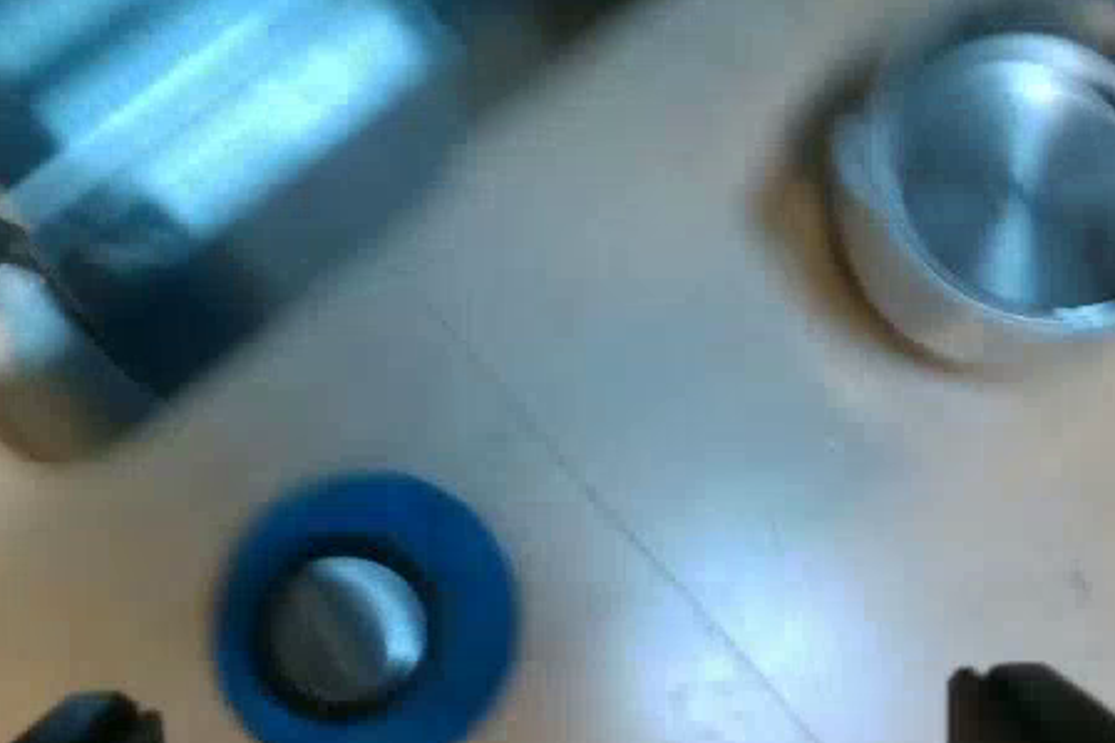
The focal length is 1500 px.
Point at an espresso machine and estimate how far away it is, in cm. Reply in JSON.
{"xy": [135, 100], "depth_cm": 21.1}
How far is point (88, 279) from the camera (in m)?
0.210
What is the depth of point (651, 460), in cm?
26.5
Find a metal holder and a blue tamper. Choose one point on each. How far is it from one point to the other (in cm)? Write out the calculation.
Metal holder: at (1041, 162), depth ≈ 25.2 cm
Blue tamper: at (363, 627), depth ≈ 25.2 cm
Gap in the image plane ≈ 13.7 cm
Depth gap = 25.2 − 25.2 = 0.0 cm
Distance = √(gap in the image plane² + depth gap²) = √(13.7² + 0.0²) = 13.7 cm
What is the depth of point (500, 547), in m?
0.259
